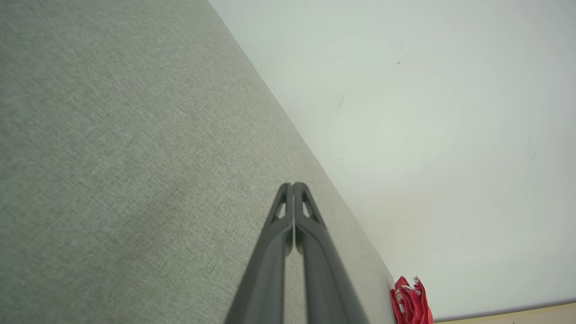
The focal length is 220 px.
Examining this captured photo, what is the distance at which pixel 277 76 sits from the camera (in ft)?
1.92

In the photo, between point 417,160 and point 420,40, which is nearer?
point 420,40

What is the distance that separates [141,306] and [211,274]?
42mm

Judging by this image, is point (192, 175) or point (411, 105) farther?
point (411, 105)

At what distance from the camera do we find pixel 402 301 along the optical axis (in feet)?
1.58

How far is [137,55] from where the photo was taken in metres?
0.16

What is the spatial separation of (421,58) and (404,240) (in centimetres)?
69.0

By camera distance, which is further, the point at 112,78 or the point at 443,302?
the point at 443,302

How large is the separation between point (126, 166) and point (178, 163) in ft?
0.11

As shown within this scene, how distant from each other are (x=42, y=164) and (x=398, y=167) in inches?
29.55

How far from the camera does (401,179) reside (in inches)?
27.89

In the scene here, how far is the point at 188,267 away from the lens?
13.1cm

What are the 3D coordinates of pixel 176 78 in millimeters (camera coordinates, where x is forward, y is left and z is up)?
(179, 89, 63)

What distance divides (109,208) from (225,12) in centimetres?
55.3

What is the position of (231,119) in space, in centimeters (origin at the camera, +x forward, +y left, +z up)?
(21.7, 5.3, 3.5)

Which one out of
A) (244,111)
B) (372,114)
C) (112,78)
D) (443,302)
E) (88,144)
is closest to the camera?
(88,144)

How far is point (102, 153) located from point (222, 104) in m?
0.12

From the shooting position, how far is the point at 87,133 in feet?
0.37

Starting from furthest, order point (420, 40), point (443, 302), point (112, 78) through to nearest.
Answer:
point (443, 302)
point (420, 40)
point (112, 78)

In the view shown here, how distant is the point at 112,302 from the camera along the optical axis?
0.10m

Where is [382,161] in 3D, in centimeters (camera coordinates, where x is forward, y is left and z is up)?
(68.3, -30.1, -2.0)

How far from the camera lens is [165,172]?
140 millimetres

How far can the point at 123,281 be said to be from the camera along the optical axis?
10.3cm
